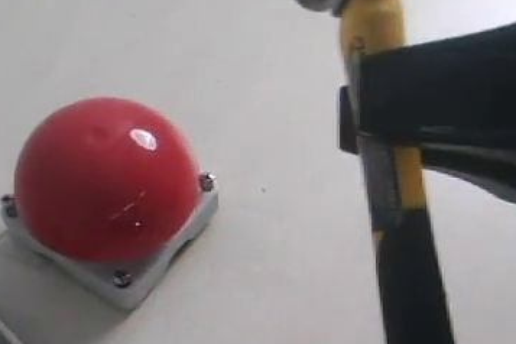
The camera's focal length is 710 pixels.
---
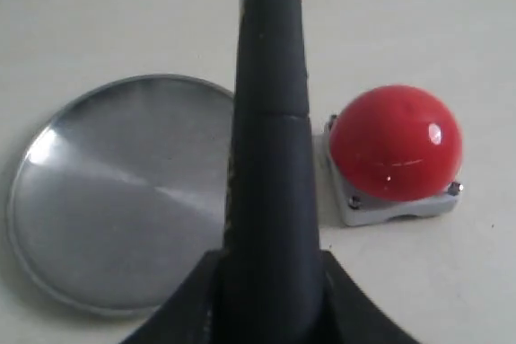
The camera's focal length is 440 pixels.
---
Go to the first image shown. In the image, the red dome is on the left.
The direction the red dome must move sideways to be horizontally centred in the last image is left.
